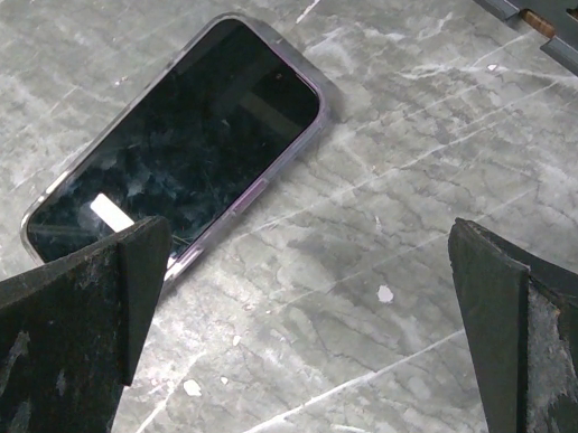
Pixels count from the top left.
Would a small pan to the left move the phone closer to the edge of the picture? No.
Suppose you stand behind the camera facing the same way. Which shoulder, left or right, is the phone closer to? Left.
